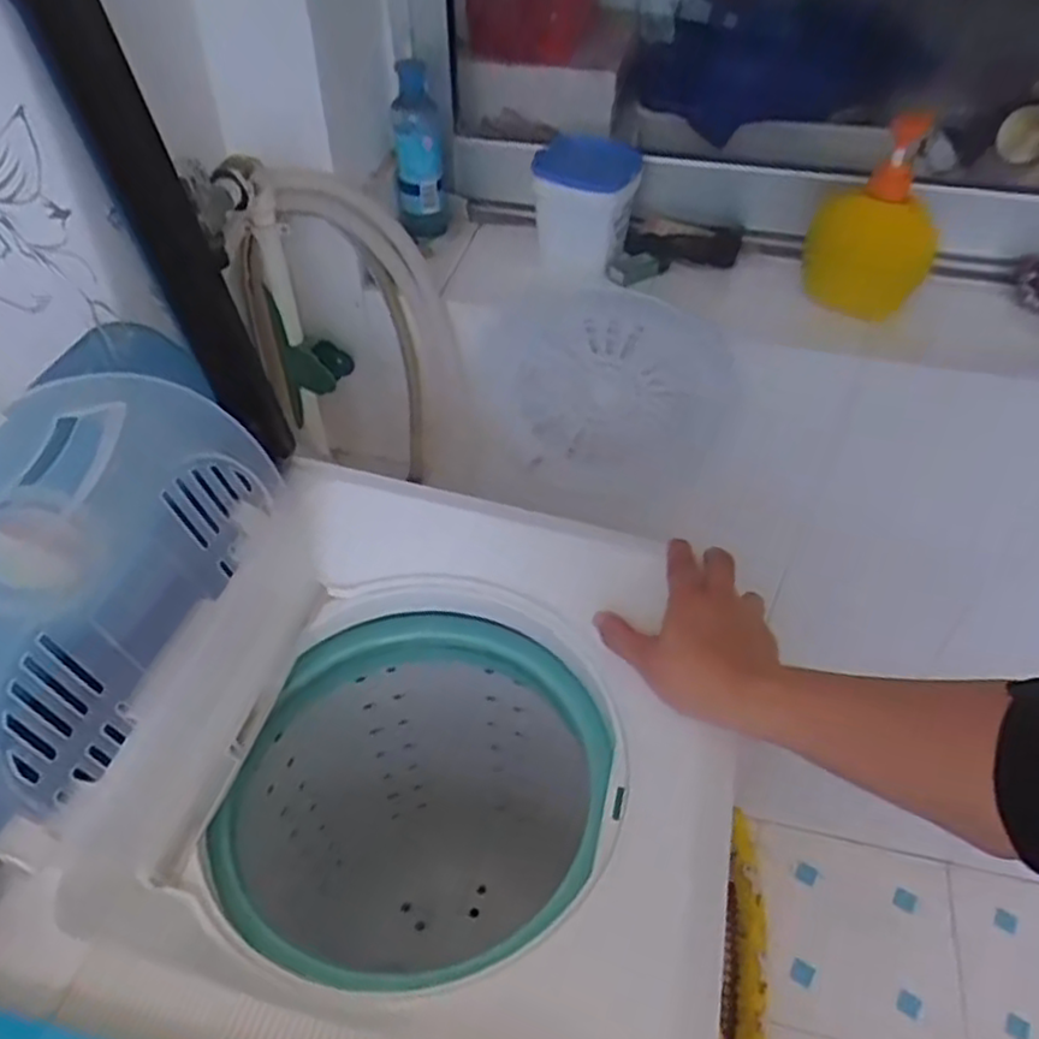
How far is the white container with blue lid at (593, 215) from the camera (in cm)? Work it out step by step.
Edges: (583, 134), (583, 278)
Physical size ≈ 13.9 cm
Apparent size = 278 - 134 = 144 px
Focal length ≈ 810 px
Depth = focal length × physical size / apparent size = 810 × 13.9 / 144 = 78.2 cm
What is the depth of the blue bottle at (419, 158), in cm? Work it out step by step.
Edges: (412, 58), (425, 237)
Physical size ≈ 17.9 cm
Apparent size = √((425 - 412)² + (237 - 58)²) = 179 px
Depth = focal length × physical size / apparent size = 810 × 17.9 / 179 = 81.0 cm
